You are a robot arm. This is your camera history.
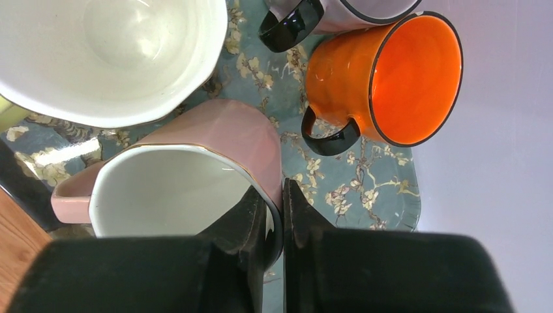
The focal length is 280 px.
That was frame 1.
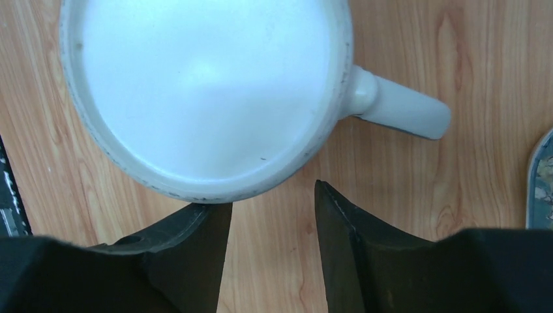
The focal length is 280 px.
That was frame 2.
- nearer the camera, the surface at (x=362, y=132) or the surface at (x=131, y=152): the surface at (x=131, y=152)
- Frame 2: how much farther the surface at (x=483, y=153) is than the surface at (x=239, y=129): 3.6 inches
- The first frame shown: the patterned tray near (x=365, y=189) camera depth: 12.3 inches
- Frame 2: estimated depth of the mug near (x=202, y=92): 3.6 inches
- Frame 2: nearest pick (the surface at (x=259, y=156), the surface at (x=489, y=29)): the surface at (x=259, y=156)
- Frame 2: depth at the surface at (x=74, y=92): 3.7 inches
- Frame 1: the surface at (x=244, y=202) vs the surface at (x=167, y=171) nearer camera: the surface at (x=244, y=202)
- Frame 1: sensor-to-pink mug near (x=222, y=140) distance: 4.4 inches
